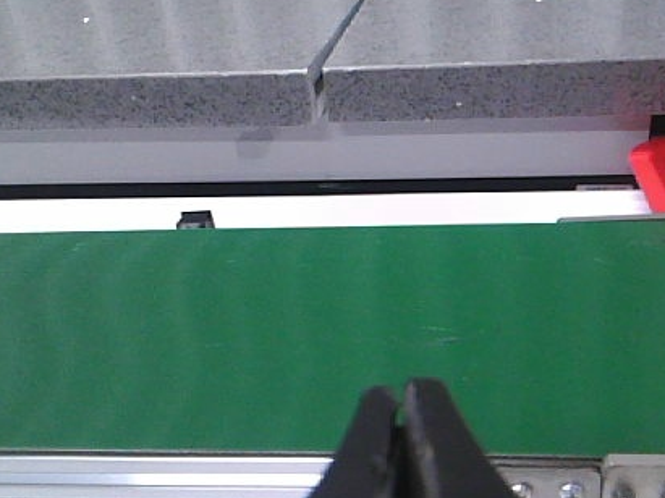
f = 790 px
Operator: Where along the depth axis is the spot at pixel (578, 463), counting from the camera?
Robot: Roughly 9.6 inches.
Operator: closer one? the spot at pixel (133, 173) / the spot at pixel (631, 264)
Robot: The spot at pixel (631, 264).
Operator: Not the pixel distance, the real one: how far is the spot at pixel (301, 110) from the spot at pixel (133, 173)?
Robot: Roughly 5.8 inches.
